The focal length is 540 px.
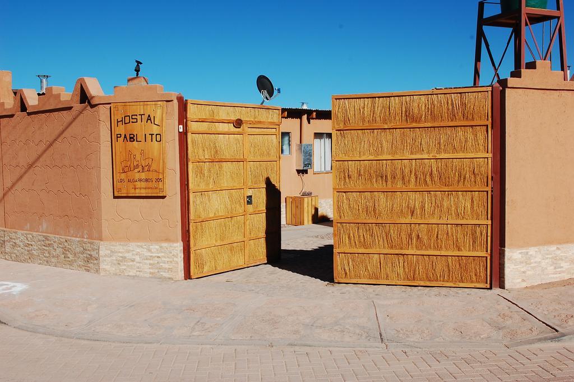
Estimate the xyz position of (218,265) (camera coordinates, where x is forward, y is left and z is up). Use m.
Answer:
(10.39, 1.32, -1.43)

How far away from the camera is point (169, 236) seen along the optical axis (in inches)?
383

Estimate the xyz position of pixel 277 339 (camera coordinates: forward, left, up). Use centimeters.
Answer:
(667, 12, -185)

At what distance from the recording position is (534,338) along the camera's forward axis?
6469mm

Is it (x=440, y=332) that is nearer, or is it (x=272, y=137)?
(x=440, y=332)

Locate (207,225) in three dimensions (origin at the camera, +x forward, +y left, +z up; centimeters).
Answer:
(1010, 149, -64)

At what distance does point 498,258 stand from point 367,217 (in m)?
2.22

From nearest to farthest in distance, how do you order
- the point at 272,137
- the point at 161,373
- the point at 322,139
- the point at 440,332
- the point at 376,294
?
the point at 161,373 → the point at 440,332 → the point at 376,294 → the point at 272,137 → the point at 322,139

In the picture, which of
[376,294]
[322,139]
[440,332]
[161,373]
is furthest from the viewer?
[322,139]

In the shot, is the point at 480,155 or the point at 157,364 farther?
the point at 480,155

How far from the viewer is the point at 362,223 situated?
9.23m

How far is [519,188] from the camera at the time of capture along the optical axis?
8703mm

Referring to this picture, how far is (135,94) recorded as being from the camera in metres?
9.70

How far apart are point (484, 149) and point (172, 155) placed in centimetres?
534

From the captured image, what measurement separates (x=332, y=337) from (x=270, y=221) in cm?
506

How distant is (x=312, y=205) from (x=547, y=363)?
44.7 feet

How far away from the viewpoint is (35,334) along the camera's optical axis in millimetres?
7109

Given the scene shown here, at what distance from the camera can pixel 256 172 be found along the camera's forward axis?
11.1 meters

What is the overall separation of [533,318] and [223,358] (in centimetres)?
413

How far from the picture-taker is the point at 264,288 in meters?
9.26

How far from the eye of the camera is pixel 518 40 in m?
13.7

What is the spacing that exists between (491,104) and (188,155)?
17.3 ft

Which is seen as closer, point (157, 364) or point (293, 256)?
point (157, 364)
